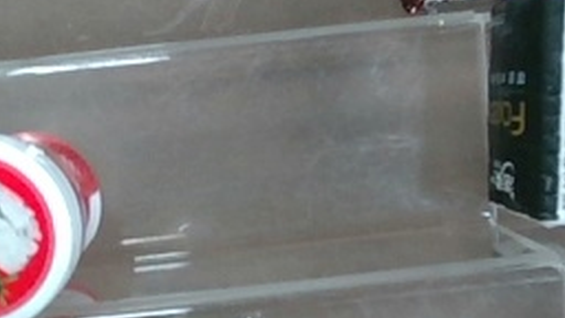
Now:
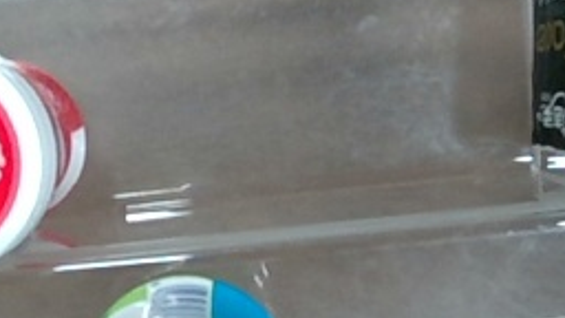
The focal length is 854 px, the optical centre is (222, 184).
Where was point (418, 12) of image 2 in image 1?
[388, 86]
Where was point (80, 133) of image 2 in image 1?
[96, 196]
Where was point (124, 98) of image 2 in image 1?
[133, 163]
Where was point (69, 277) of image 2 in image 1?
out of view
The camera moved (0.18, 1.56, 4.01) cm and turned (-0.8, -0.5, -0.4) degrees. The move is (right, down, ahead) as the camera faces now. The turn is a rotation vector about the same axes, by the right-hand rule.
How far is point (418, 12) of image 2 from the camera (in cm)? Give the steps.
Same point in image 1: (388, 86)
Lens distortion: small
Corrected for the turn = (388, 86) rotated by (0.8, 0.5, 0.4) degrees = (397, 75)
Parallax in y = 75 - 12 = 63 px
Pixels from centre = 75 - 184 = -109 px
Depth = (focal length · move down - pixels from centre · move ahead) / parallax = (854 · 1.56 - (-109) · 4.01) / 63 = (1332.24 - (-437.09)) / 63 = 1769.33 / 63 = 28.1 cm
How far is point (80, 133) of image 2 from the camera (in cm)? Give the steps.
Same point in image 1: (96, 196)
Lens distortion: small
Corrected for the turn = (96, 196) rotated by (0.8, 0.5, 0.4) degrees = (104, 183)
Parallax in y = 183 - 133 = 50 px
Pixels from centre = 183 - 184 = -1 px
Depth = (focal length · move down - pixels from centre · move ahead) / parallax = (854 · 1.56 - (-1) · 4.01) / 50 = (1332.24 - (-4.01)) / 50 = 1336.25 / 50 = 26.7 cm
